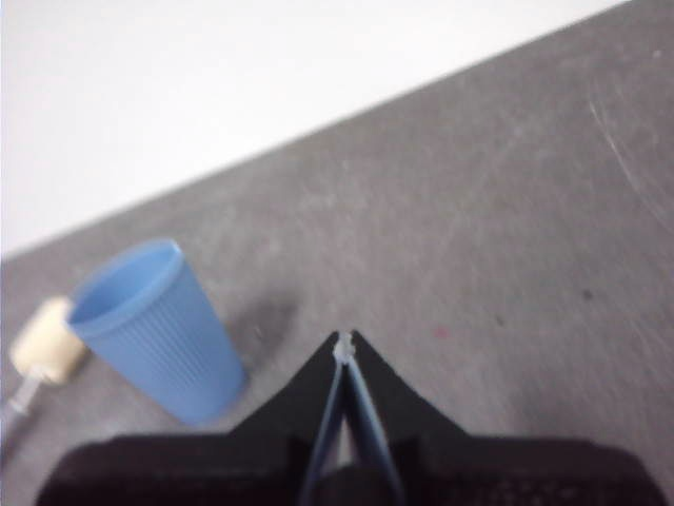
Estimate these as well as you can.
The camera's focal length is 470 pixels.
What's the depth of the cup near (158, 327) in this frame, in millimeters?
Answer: 283 millimeters.
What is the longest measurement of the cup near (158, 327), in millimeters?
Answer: 128 millimeters.
